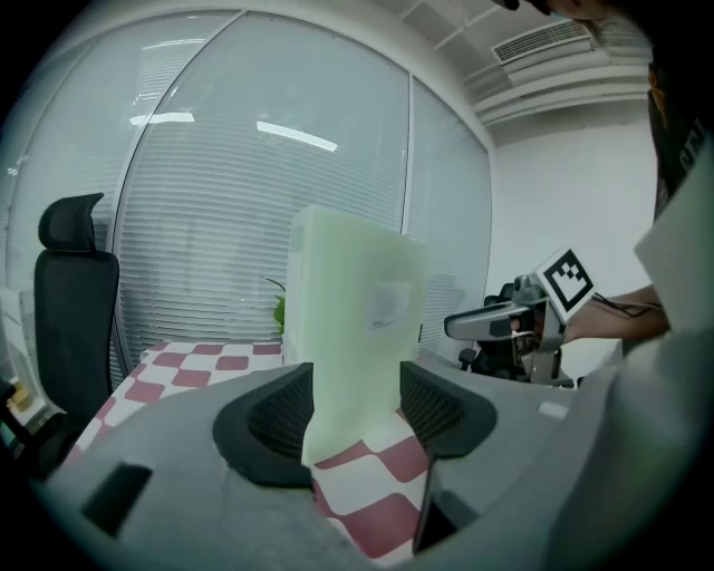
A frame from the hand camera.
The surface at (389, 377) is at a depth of 25.2 cm.
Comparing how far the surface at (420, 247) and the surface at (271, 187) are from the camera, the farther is the surface at (271, 187).
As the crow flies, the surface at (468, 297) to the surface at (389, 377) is 119.2 cm.
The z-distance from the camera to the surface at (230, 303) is 46.5 cm.
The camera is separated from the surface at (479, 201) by 110.7 cm.
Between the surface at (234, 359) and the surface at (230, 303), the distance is 18.4 cm.
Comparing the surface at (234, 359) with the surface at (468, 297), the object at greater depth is the surface at (468, 297).
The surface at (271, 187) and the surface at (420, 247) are 50.9 cm apart.
